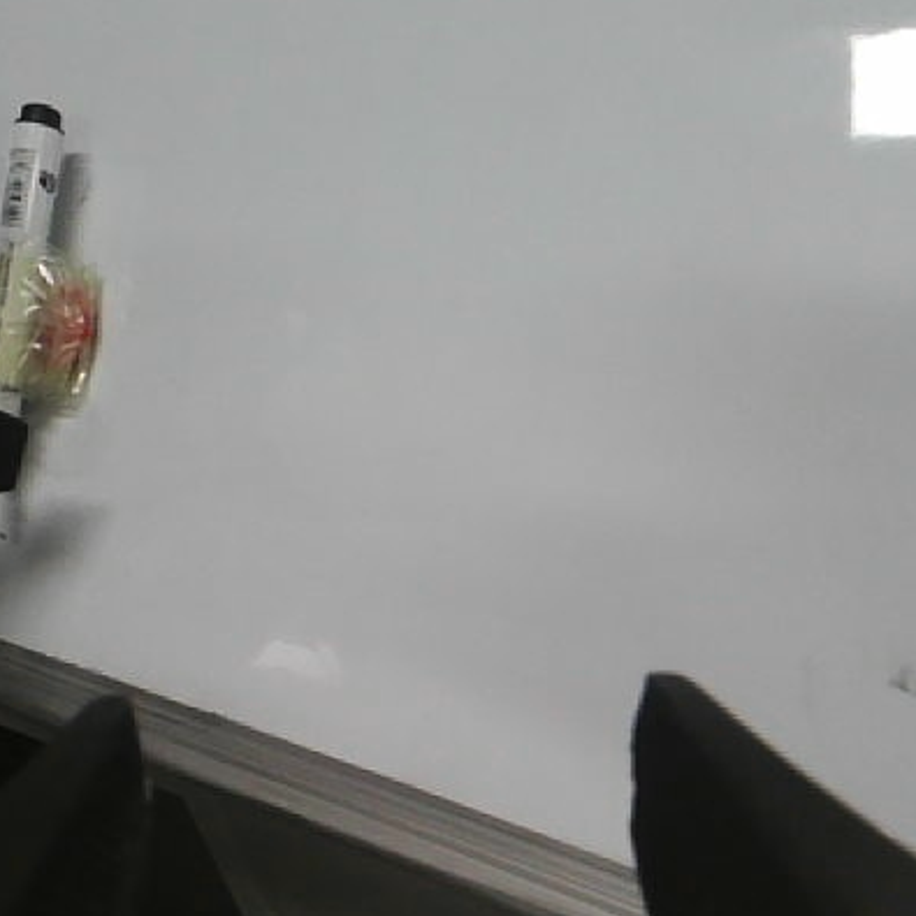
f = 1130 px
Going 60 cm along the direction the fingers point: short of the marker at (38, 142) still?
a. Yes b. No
b. No
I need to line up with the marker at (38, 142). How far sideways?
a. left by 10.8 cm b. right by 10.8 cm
a. left by 10.8 cm
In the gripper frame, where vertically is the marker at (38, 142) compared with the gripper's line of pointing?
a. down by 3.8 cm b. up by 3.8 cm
b. up by 3.8 cm
